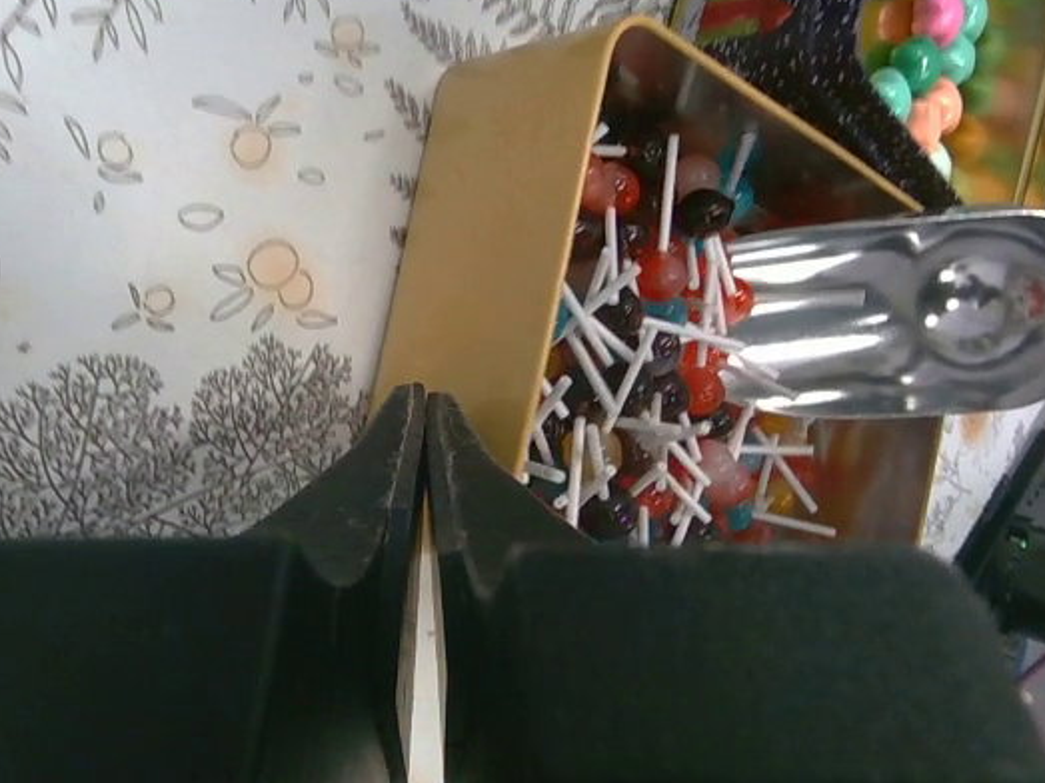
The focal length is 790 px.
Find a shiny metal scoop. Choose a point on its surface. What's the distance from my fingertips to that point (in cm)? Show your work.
Where the fingertips would meet: pixel (424, 407), depth ≈ 14.9 cm
Shiny metal scoop: pixel (948, 314), depth ≈ 21.5 cm
Ahead = object depth − fingertip depth = 21.5 − 14.9 = 6.6 cm
Right of the fingertips ≈ 14.5 cm
Down from the fingertips ≈ -1.8 cm
Total distance = √(ahead² + right² + down²) = √(6.6² + 14.5² + (-1.8)²) = 16.0 cm
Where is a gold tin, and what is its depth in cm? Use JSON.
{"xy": [516, 110], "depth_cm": 15.6}
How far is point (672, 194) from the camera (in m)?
0.20
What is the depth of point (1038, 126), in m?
0.31
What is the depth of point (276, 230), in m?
0.16
